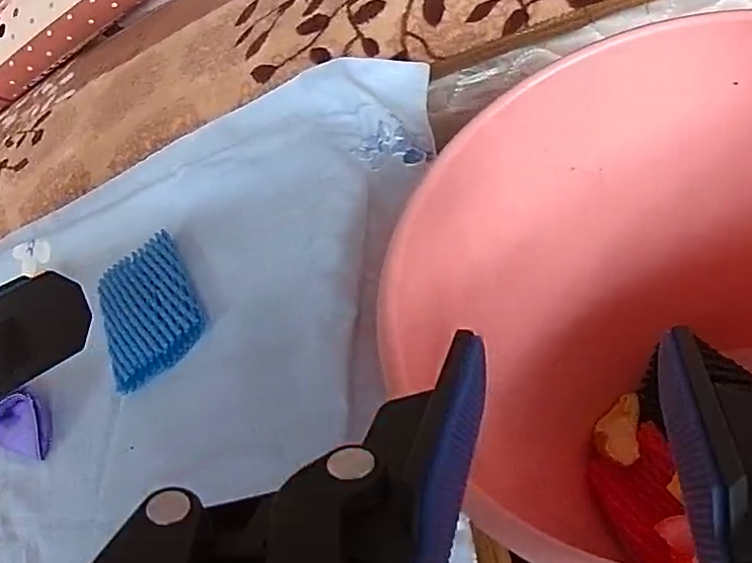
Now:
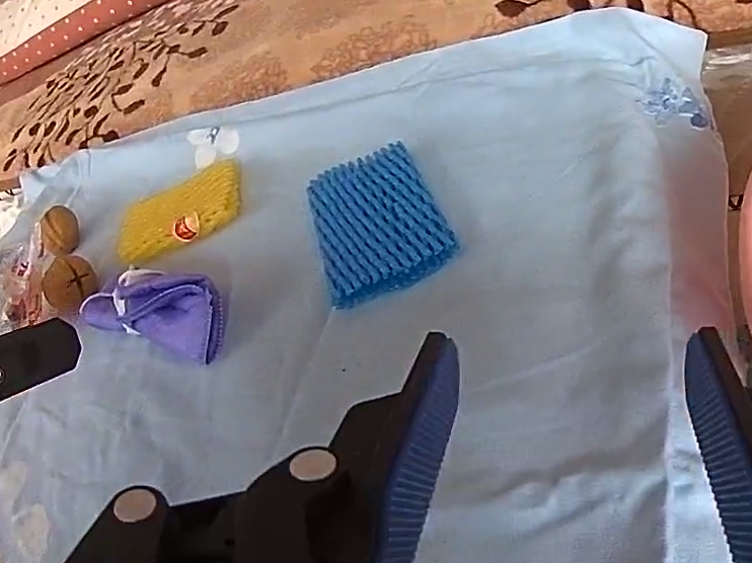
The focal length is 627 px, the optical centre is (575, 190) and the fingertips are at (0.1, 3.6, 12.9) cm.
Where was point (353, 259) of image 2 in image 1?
[128, 348]
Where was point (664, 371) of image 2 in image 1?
[346, 417]
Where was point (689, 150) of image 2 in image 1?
[401, 189]
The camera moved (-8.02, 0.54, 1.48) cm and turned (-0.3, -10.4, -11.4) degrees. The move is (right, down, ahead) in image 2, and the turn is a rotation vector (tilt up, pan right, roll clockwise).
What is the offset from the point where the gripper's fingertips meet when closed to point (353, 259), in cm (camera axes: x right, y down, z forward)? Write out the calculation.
Same point in image 1: (128, 348)
Lens distortion: too large to triangulate
Estimated depth ~ 25.1 cm
Right of the camera ~ -9.3 cm
Down from the camera ~ 2.9 cm
Offset = (right, down, depth) - fingertips = (-9.3, 2.9, 25.1) - (0.1, 3.6, 12.9) = (-9.4, -0.7, 12.2) cm
Is that point where the fingertips would close? no
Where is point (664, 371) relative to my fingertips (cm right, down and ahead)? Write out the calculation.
Same point in image 1: (346, 417)
Lens distortion: too large to triangulate
Estimated depth ~ 18.0 cm
Right of the camera ~ 2.6 cm
Down from the camera ~ 5.4 cm
Offset = (right, down, depth) - fingertips = (2.6, 5.4, 18.0) - (0.1, 3.6, 12.9) = (2.5, 1.8, 5.1) cm
Is that point where the fingertips would close? no
